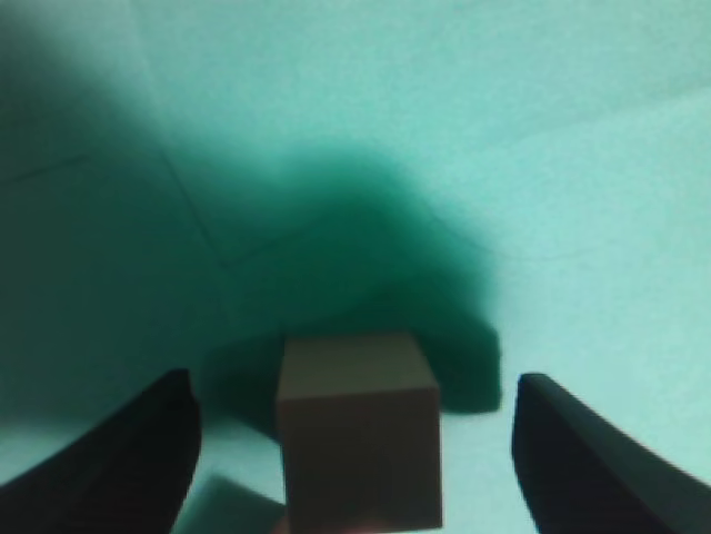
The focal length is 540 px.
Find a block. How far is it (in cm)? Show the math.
Pixel: (357, 395)
Edge pixels: (280, 436), (438, 430)
Size in the image = sqrt((438 - 280)^2 + (436 - 430)^2) = 158 px
Actual size ≈ 2.9 cm
Distance from the camera = focal length * actual size / size in the image = 540 * 2.9 / 158 = 9.9 cm
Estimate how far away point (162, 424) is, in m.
0.10
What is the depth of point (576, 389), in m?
0.13
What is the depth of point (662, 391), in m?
0.14
